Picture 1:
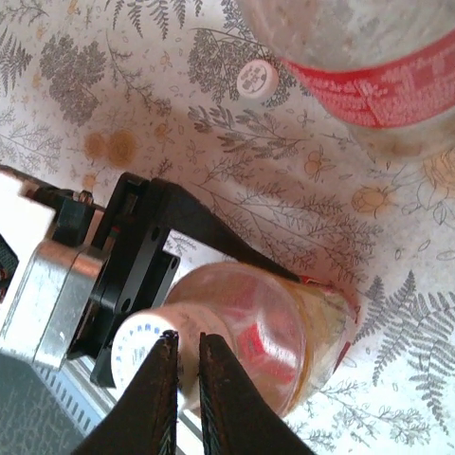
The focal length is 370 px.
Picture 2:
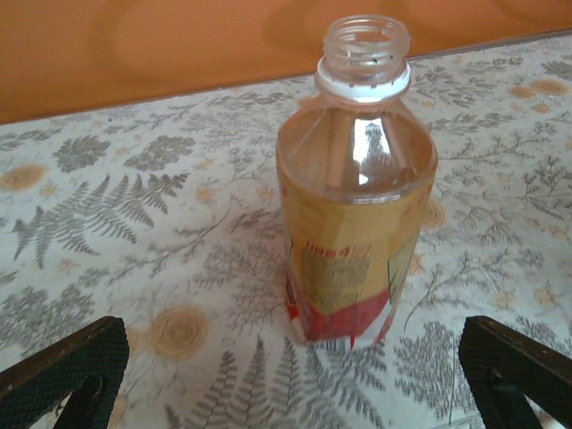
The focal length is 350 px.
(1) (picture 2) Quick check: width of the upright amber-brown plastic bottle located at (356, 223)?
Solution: I'd estimate 6.0 centimetres.
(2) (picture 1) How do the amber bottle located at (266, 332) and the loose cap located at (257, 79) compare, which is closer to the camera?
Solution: The amber bottle, I think.
